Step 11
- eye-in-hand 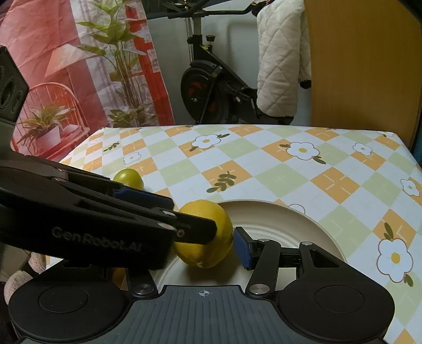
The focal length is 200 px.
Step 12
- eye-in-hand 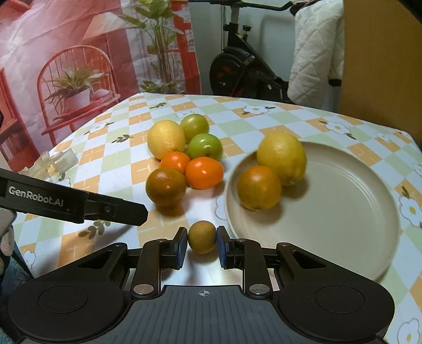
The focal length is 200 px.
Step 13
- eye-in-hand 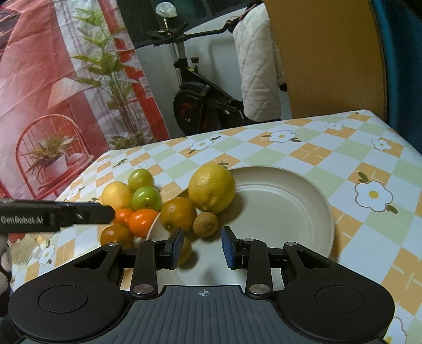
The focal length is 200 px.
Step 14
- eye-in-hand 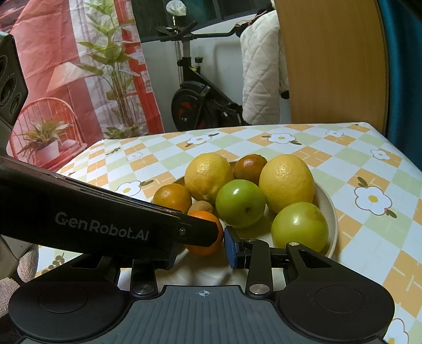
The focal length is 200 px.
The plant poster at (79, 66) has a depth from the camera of 73 cm.
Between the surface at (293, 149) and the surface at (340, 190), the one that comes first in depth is the surface at (340, 190).
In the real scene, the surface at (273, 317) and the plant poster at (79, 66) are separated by 116 cm, point to point.
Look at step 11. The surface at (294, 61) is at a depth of 51 cm.
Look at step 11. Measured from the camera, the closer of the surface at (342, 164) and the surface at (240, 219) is the surface at (240, 219).
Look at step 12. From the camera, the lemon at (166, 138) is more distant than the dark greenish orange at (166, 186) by 5 cm.
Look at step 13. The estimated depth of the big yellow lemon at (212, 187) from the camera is 21 cm.
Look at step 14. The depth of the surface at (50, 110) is 71 cm.
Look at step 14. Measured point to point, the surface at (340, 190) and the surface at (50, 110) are 113 cm apart.
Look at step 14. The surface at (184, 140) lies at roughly 45 cm from the camera.
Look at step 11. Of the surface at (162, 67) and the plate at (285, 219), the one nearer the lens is the plate at (285, 219).
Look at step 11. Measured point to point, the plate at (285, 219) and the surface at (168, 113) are 111 cm apart.
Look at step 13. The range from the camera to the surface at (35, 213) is 10 cm.
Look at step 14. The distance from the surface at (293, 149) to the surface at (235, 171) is 15 cm.
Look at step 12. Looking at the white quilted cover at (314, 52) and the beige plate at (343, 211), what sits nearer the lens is the beige plate.
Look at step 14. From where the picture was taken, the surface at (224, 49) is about 115 cm away.
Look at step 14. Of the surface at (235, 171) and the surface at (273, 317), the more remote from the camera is the surface at (235, 171).
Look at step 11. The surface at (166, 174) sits 31 cm from the camera.
